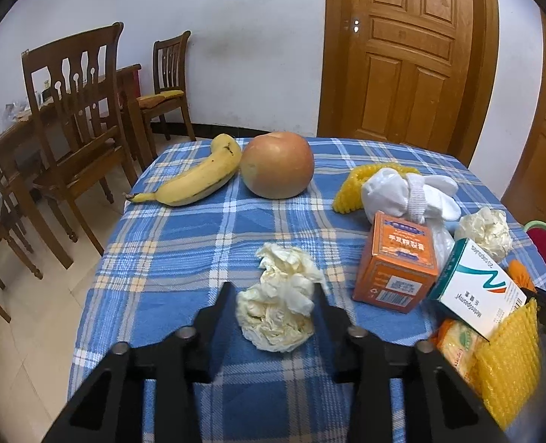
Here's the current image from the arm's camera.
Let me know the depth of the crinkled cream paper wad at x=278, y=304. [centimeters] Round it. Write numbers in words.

eleven centimetres

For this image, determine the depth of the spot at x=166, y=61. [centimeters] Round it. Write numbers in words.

one hundred twenty-eight centimetres

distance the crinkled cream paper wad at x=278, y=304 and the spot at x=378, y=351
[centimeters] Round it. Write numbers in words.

six centimetres

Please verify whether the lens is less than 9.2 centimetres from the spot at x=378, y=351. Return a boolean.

true

